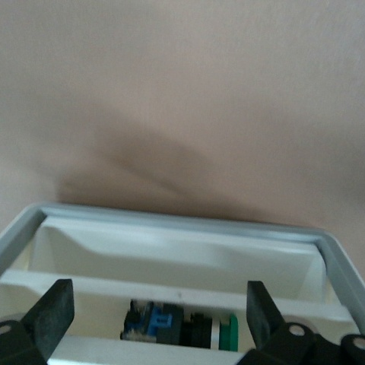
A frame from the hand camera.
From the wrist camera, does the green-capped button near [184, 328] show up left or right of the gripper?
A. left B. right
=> B
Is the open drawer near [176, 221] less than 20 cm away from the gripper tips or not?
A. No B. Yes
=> B
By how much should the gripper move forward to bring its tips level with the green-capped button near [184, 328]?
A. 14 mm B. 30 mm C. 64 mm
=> B
